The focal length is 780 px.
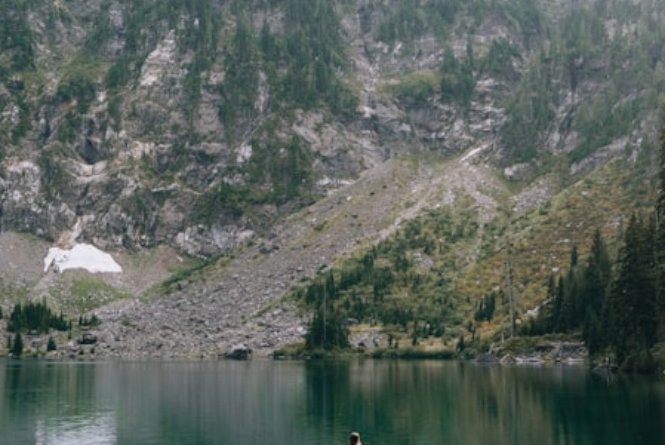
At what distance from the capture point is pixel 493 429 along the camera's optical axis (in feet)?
170

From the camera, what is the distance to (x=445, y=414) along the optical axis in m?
62.1

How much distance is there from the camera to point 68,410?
231ft

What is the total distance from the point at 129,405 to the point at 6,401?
544 inches

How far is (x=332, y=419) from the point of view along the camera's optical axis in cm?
6280

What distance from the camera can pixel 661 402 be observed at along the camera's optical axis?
6183cm

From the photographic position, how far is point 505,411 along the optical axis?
62.3m

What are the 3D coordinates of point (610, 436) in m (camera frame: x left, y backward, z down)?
(-16.03, -45.30, 12.18)

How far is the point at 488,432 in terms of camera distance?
166 ft

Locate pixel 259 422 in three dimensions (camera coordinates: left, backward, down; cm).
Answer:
(547, -6200, 1521)

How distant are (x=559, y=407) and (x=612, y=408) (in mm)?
4701

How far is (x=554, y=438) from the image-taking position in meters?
46.2

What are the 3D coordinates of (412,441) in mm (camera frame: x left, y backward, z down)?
(-4904, -48091, 13043)

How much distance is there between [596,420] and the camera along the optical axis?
5317 cm

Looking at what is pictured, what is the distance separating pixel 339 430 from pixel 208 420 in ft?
42.2
